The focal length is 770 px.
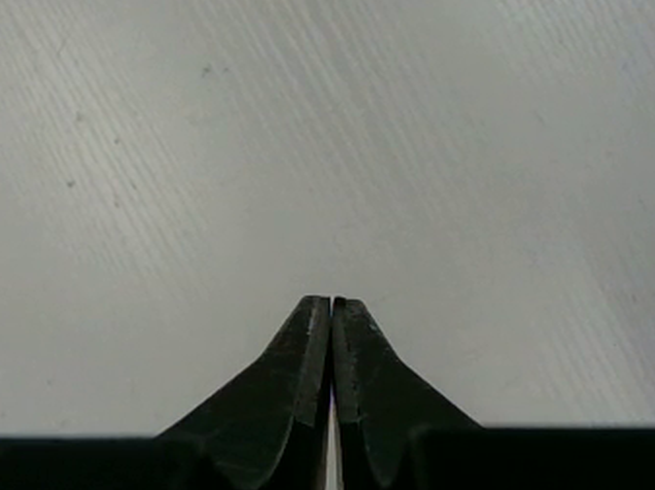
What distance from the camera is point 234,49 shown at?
273 millimetres

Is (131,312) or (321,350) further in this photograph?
(131,312)

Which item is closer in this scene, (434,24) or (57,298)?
(434,24)

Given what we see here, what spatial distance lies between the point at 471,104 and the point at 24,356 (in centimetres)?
19.5

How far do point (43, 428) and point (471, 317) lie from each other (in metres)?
0.171

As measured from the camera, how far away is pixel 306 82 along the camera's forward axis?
0.884 feet

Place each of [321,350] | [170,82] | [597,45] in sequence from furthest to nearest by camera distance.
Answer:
[170,82] → [597,45] → [321,350]

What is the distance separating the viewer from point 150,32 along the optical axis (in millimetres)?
278

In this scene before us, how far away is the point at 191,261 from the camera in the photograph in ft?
0.933

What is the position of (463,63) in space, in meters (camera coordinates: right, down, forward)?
(0.047, -0.062, 0.259)

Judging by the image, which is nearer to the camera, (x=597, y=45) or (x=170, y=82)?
(x=597, y=45)

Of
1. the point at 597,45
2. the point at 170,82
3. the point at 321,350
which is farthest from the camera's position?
the point at 170,82

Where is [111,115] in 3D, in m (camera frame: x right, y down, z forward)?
(-0.080, -0.048, 0.284)

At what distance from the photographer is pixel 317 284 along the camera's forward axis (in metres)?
0.277

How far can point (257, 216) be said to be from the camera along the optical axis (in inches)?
10.94

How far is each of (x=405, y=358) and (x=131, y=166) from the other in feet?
0.403

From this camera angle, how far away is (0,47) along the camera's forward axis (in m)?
0.289

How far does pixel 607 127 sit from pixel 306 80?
10.4 cm

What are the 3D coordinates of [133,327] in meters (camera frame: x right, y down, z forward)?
(-0.073, 0.031, 0.291)

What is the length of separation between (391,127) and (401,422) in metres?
0.192

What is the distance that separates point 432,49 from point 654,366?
13.1cm

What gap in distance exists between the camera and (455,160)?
0.864 ft

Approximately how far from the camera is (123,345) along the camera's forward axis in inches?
11.53
